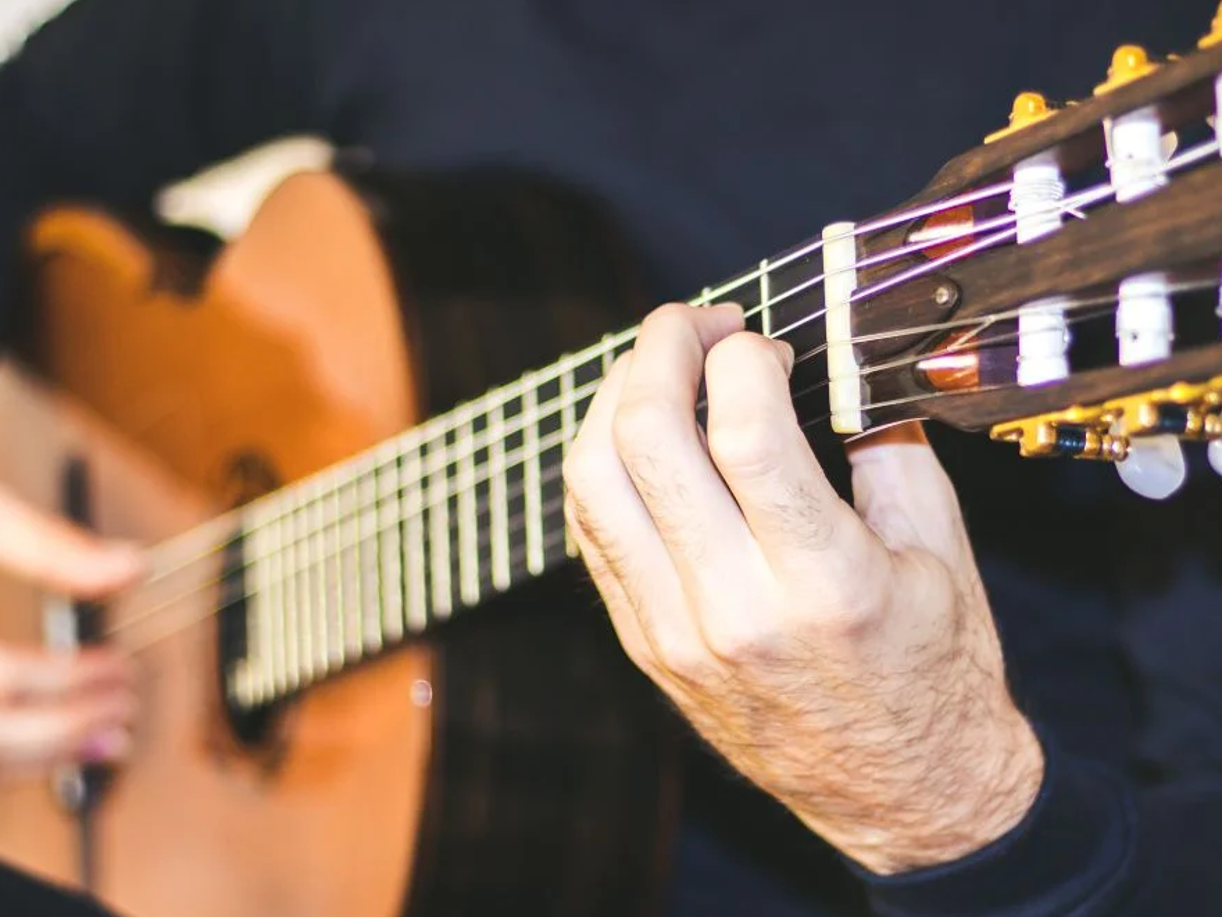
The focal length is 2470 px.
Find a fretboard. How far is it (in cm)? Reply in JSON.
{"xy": [442, 510], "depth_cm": 96.9}
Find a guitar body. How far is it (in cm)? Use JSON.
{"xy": [408, 745], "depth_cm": 103.3}
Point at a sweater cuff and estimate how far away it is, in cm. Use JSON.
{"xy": [1018, 878], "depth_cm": 81.7}
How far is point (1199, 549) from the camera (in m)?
0.929
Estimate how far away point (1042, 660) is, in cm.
103.7
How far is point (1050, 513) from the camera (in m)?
1.018
